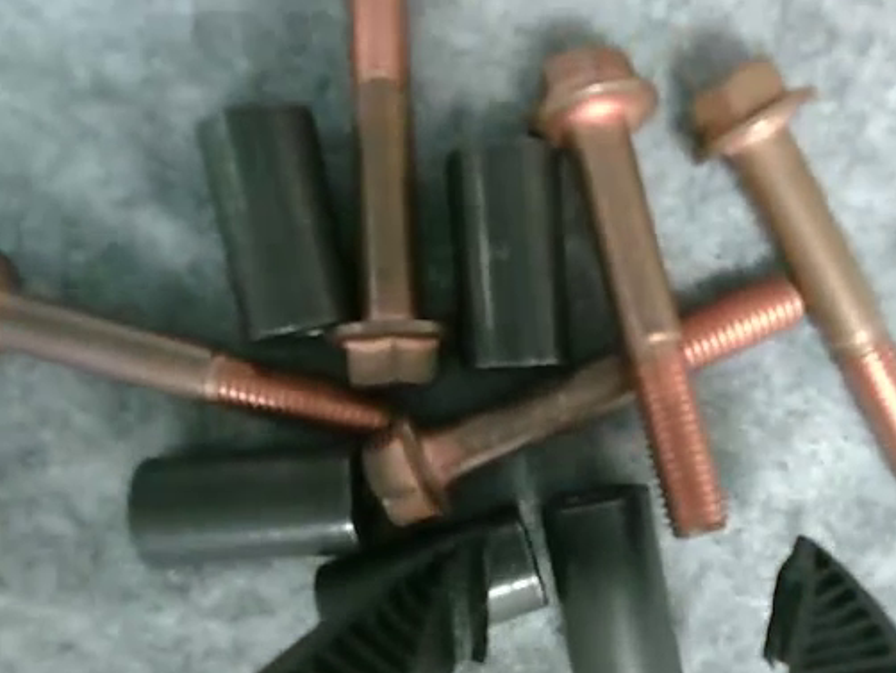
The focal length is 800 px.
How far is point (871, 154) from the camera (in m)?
0.132
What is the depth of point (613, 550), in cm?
12.2
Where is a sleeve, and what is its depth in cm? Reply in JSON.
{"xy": [611, 629], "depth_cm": 12.4}
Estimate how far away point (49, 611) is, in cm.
13.3
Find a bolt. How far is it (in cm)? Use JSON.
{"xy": [634, 299], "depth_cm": 11.8}
